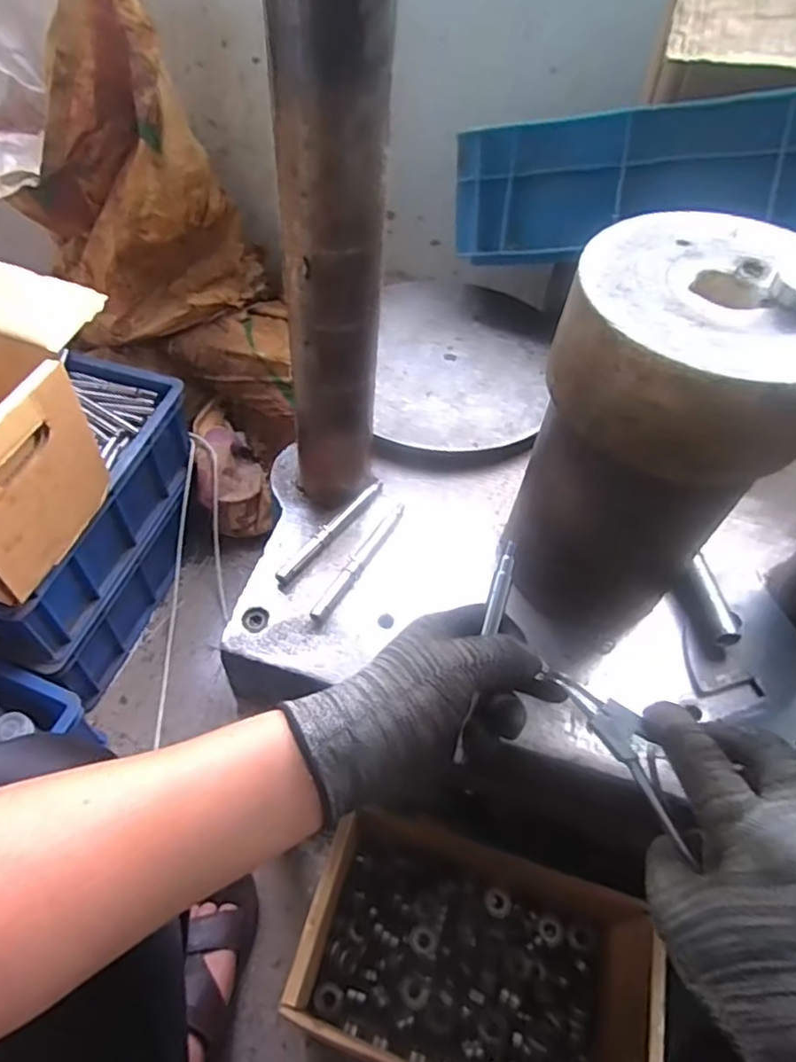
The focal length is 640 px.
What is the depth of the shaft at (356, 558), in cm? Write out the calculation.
Endpoints: (402, 503), (313, 622)
Physical span ≈ 12.3 cm
Apparent span = √((402 - 313)² + (622 - 503)²) = 149 px
Distance = focal length · physical span / apparent span = 640 · 12.3 / 149 = 52.8 cm
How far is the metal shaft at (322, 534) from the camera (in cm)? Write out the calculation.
Endpoints: (277, 584), (381, 481)
Physical span ≈ 12.4 cm
Apparent span = √((381 - 277)² + (584 - 481)²) = 146 px
Distance = focal length · physical span / apparent span = 640 · 12.4 / 146 = 54.4 cm
